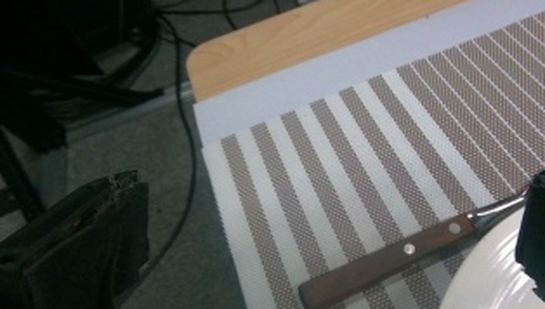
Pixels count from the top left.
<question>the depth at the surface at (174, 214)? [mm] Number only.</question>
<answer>978</answer>
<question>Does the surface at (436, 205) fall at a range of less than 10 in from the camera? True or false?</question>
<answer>true</answer>
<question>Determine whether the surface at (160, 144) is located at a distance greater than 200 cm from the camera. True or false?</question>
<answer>false</answer>
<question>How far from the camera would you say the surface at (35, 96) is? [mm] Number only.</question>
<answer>1161</answer>
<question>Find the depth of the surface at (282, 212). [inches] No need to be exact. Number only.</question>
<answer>9</answer>
